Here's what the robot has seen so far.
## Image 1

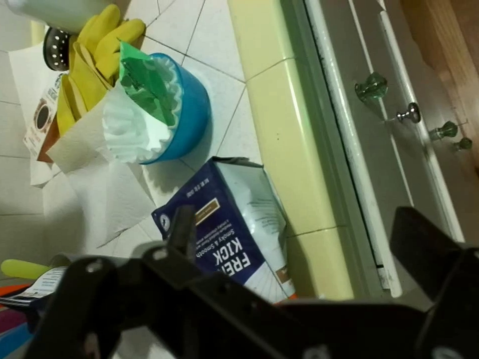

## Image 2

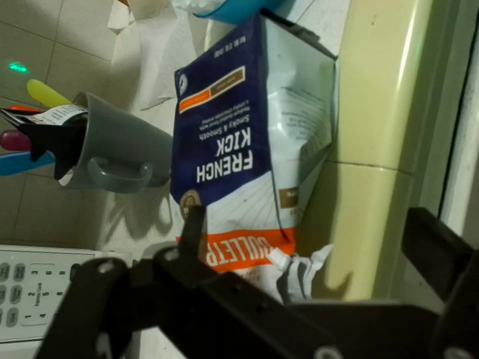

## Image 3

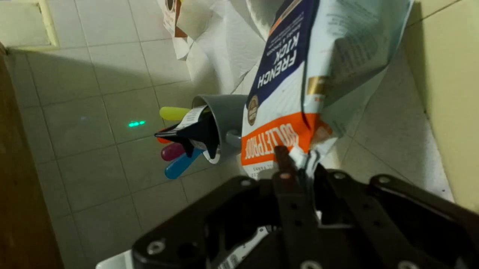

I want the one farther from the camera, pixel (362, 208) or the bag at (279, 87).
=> the bag at (279, 87)
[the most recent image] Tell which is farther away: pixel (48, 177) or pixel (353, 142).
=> pixel (48, 177)
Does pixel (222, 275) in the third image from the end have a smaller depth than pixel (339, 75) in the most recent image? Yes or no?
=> yes
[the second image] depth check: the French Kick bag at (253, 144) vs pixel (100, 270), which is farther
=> the French Kick bag at (253, 144)
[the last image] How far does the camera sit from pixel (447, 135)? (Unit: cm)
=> 20.4 centimetres
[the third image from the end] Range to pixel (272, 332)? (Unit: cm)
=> 7.5 centimetres
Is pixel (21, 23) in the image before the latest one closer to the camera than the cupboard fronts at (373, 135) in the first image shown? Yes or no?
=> no
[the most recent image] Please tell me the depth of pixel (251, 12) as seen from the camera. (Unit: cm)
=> 38.7 centimetres
